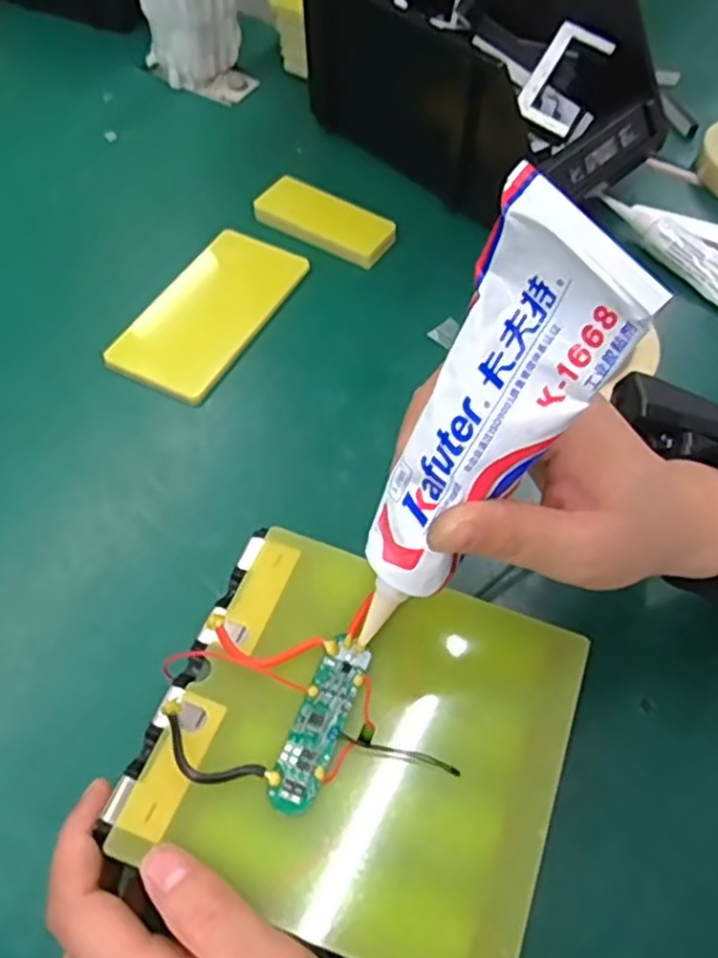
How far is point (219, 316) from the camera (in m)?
0.471
